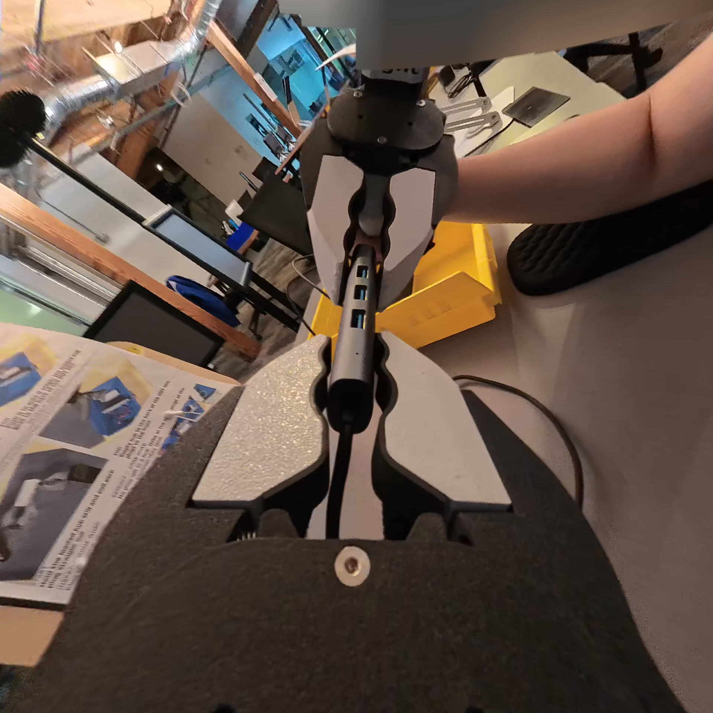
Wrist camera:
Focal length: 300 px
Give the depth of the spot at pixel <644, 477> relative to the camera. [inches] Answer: Approx. 8.6 inches
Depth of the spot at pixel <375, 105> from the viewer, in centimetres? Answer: Approx. 18.6 centimetres
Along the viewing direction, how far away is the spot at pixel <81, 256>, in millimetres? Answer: Approx. 2424 millimetres
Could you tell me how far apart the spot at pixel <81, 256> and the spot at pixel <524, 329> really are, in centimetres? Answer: Approx. 328.4 centimetres
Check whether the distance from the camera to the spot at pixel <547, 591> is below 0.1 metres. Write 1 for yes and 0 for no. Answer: 1
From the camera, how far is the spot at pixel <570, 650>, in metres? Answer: Approx. 0.041 metres
